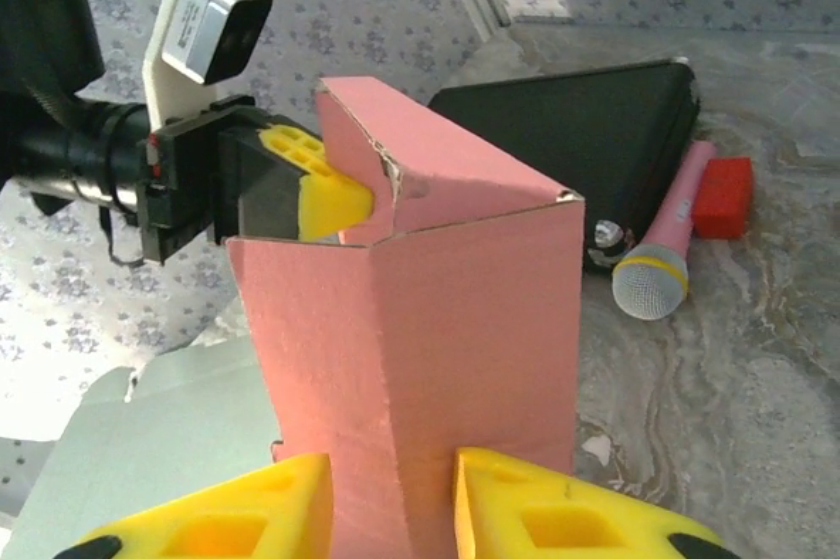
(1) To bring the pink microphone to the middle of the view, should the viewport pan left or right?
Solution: Right
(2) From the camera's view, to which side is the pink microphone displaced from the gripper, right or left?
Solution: Right
